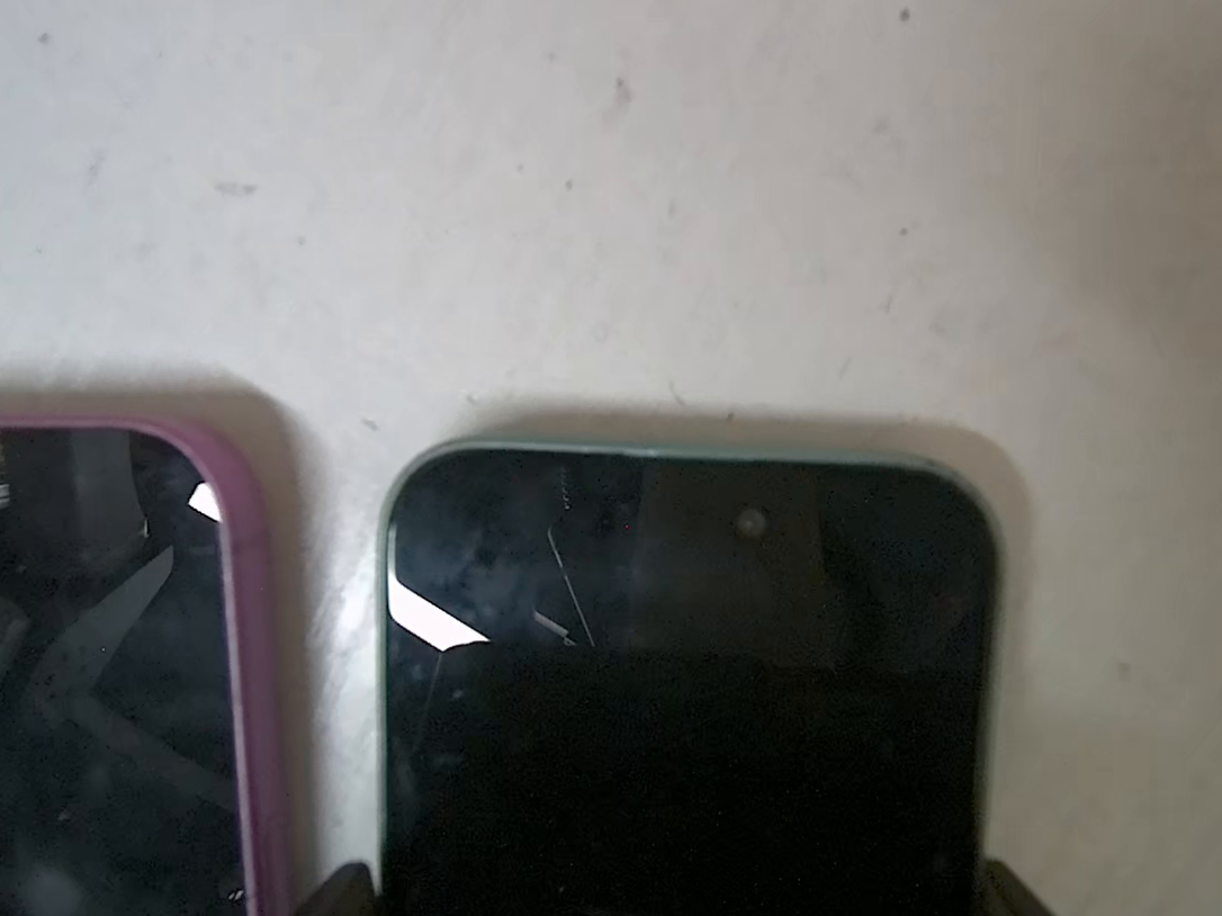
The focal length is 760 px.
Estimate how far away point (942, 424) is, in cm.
9.4
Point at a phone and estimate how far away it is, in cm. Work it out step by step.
Position in the image: (686, 640)
Endpoints: (385, 805), (979, 807)
Size in pixels = √((979 - 385)² + (807 - 805)²) = 594 px
Real size ≈ 7.1 cm
Distance from the camera = focal length × real size / size in pixels = 760 × 7.1 / 594 = 9.1 cm
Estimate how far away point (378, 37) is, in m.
0.092
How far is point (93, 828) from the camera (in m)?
0.094
